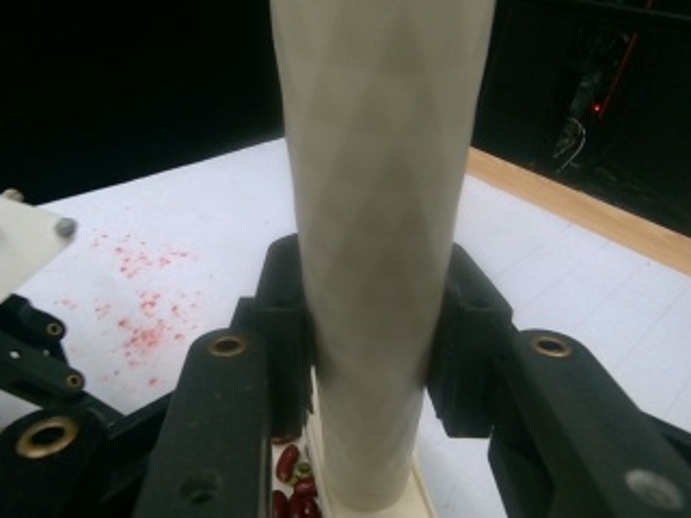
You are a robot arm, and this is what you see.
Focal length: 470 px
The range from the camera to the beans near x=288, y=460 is 20.5 cm.
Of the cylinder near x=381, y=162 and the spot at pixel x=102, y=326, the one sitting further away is the spot at pixel x=102, y=326.
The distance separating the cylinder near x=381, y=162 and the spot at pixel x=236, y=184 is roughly 36.9 cm.
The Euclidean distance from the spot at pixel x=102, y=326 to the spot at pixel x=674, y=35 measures 106.8 cm.
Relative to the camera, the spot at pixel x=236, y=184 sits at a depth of 41.0 cm.
